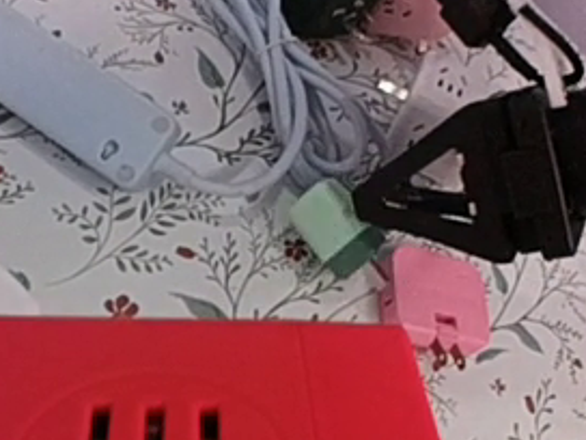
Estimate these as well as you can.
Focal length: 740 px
1. A curtain drawn sideways across the camera's view hides the pink plug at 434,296 sooner than the pale green plastic block at 328,223. Was it drawn from the right or left?
right
2. Moving the white power strip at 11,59 which way, right or left, would make it less off-centre in the picture?
right
3. In a horizontally flipped copy of this image, which side of the pale green plastic block at 328,223 would the pink plug be on, left or right?
left
4. To crop the white power strip out of the photo while keeping the pale green plastic block at 328,223, which edge should you trim from: bottom or top?
top
5. With sorted(objs, key=lambda o: o.x), would the white power strip appear after or before a detection at the image's centre column?
before
